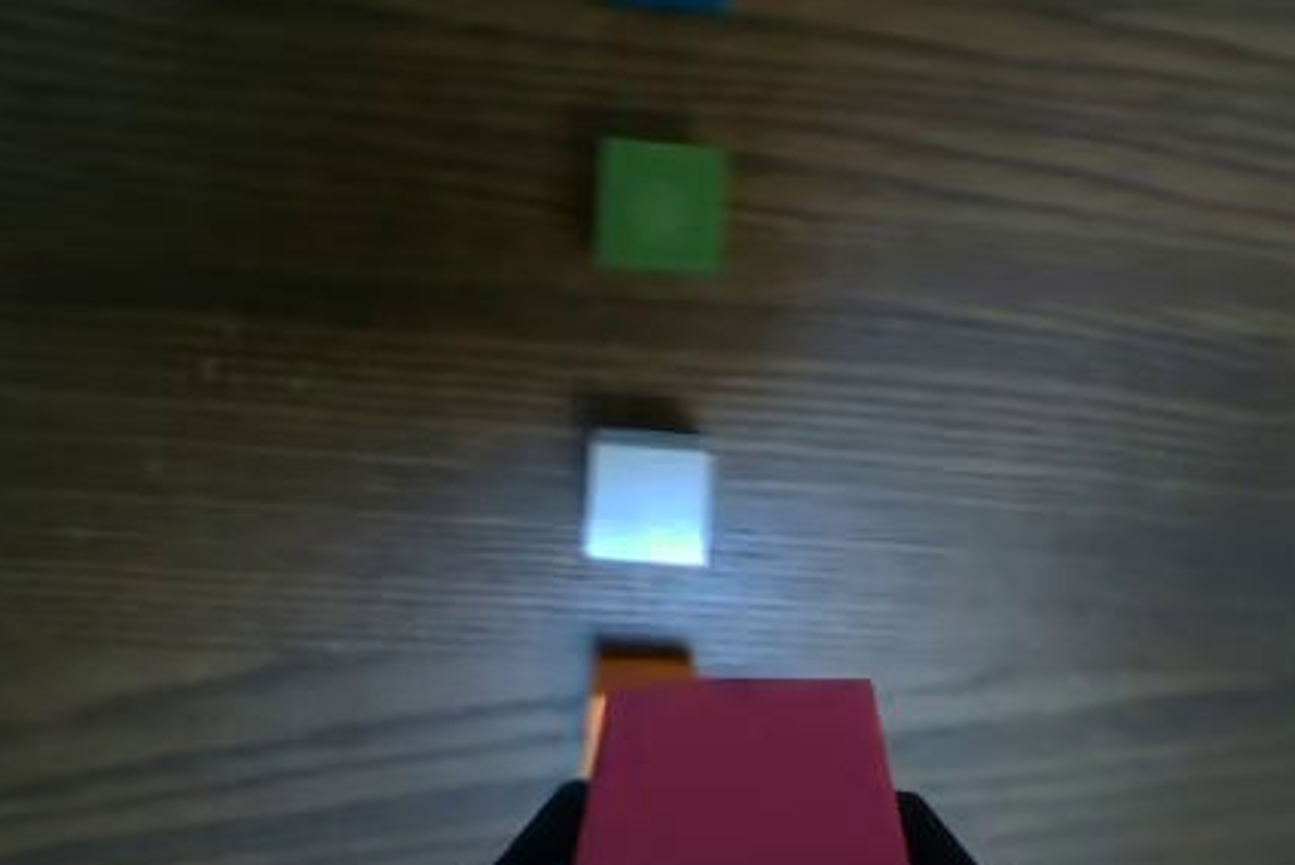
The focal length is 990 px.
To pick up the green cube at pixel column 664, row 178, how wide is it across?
0.026 m.
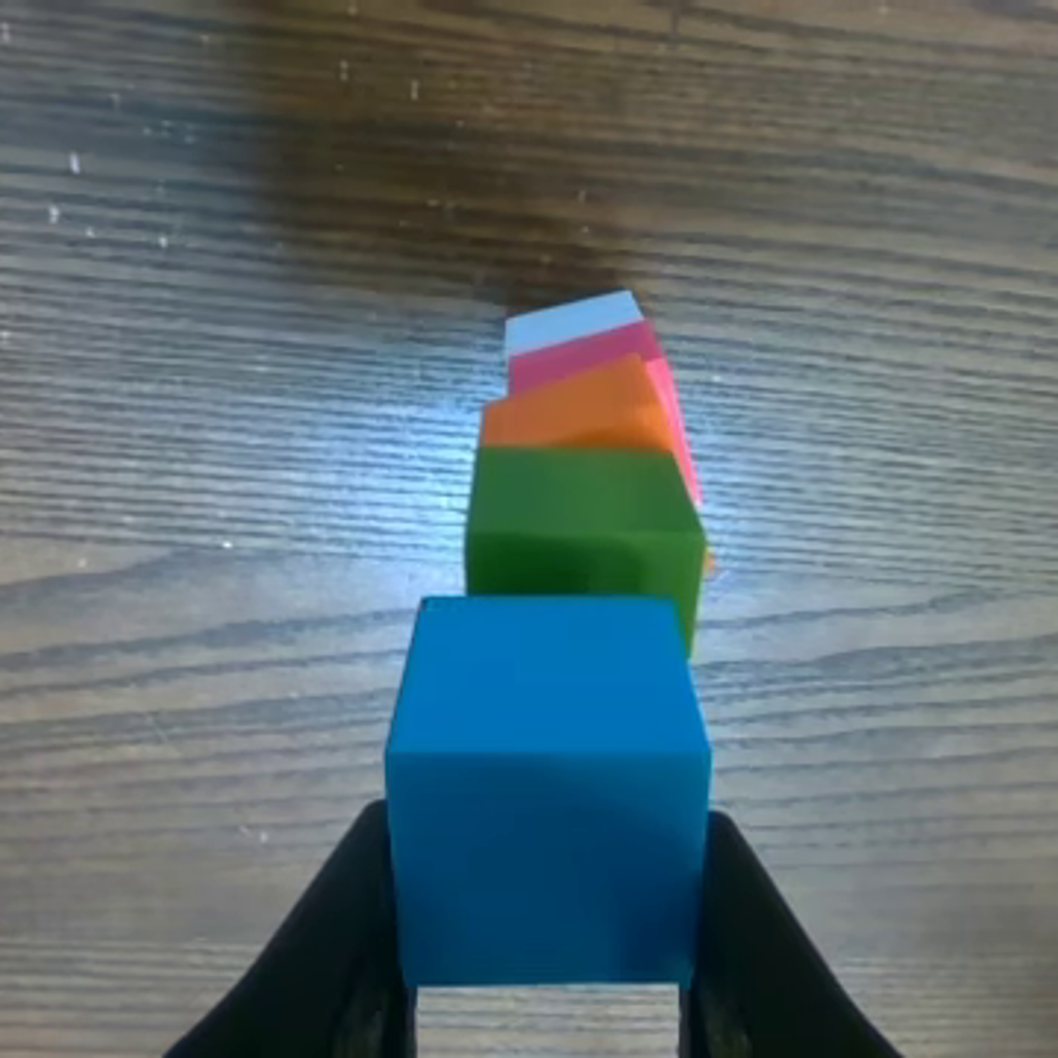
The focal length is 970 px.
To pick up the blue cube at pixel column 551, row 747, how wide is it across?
0.025 m.
